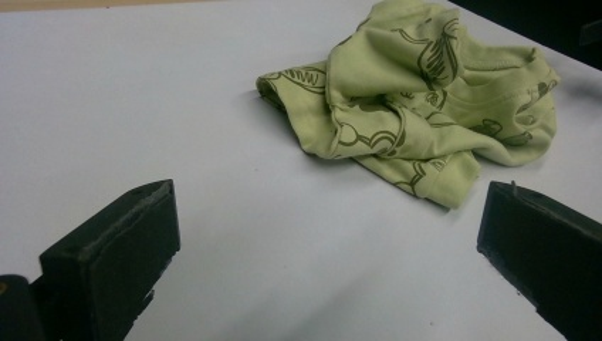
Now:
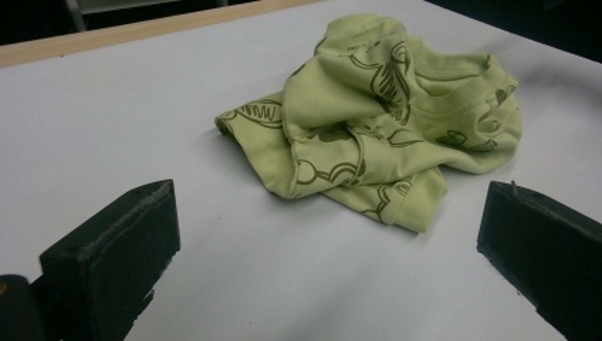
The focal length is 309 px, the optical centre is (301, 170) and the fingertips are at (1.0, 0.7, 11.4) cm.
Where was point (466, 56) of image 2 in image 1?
[510, 48]
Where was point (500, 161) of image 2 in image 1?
[532, 156]
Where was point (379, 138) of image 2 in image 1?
[418, 115]
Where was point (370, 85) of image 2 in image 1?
[417, 60]
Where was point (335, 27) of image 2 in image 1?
[380, 9]
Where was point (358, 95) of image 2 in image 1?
[403, 70]
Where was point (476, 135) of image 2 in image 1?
[513, 125]
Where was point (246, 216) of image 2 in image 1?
[282, 172]
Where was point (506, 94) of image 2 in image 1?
[547, 88]
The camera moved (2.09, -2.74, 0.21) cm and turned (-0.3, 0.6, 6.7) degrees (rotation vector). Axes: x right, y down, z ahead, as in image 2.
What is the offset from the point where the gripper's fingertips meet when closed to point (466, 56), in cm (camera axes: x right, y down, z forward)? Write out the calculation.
Same point in image 1: (510, 48)
Lens distortion: small
With the camera's turn undone = (510, 48) rotated by (0.3, -0.6, -6.7) degrees = (490, 24)
Parallax in y = 24 - 56 = -32 px
Pixels from centre = 24 - 170 = -146 px
Depth = (focal length * move down - pixels from centre * move ahead) / parallax = (309 * (-2.74) - (-146) * 0.21) / (-32) = (-846.66 - (-30.66)) / (-32) = -816 / (-32) = 25.5 cm
Right of the camera ≈ 13.8 cm
Down from the camera ≈ -9.6 cm
Offset = (right, down, depth) - fingertips = (13.8, -9.6, 25.5) - (1.0, 0.7, 11.4) = (12.8, -10.3, 14.1) cm
Is that point where the fingertips would close? no
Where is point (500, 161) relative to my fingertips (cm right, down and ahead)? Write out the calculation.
Same point in image 1: (532, 156)
Lens distortion: small
With the camera's turn undone = (532, 156) rotated by (0.3, -0.6, -6.7) degrees = (524, 128)
Parallax in y = 128 - 161 = -33 px
Pixels from centre = 128 - 170 = -42 px
Depth = (focal length * move down - pixels from centre * move ahead) / parallax = (309 * (-2.74) - (-42) * 0.21) / (-33) = (-846.66 - (-8.82)) / (-33) = -837.84 / (-33) = 25.4 cm
Right of the camera ≈ 16.5 cm
Down from the camera ≈ -0.8 cm
Offset = (right, down, depth) - fingertips = (16.5, -0.8, 25.4) - (1.0, 0.7, 11.4) = (15.5, -1.5, 14.0) cm
Is that point where the fingertips would close? no
